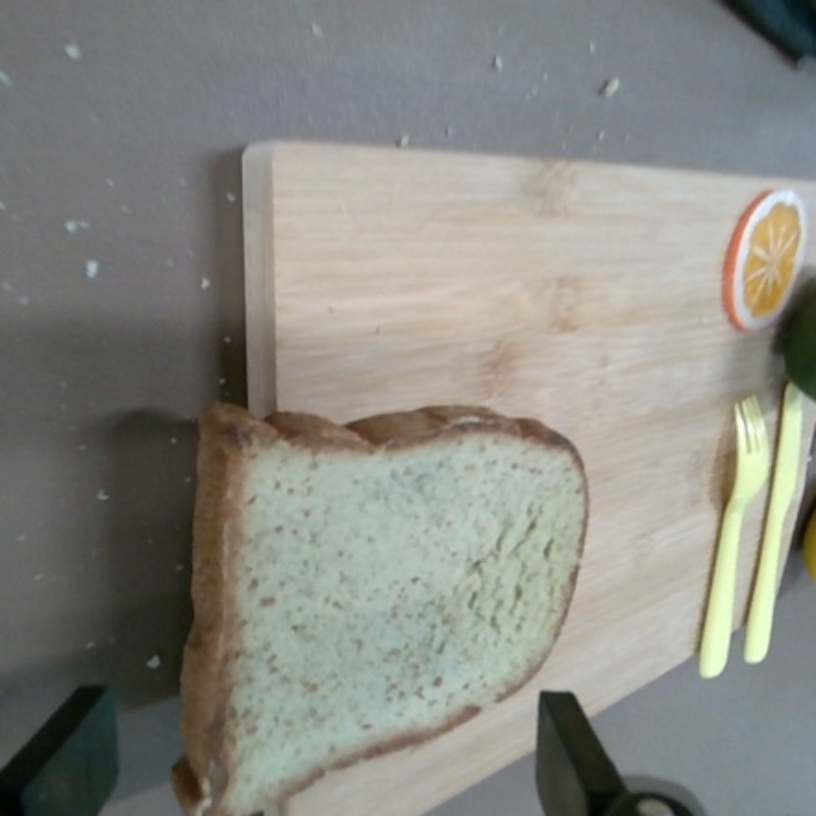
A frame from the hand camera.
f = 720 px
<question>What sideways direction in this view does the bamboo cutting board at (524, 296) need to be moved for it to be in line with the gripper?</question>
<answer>Left</answer>
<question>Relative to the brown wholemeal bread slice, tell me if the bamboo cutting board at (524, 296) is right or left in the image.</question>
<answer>Right</answer>
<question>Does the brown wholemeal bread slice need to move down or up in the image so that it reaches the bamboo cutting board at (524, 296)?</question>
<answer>Up</answer>
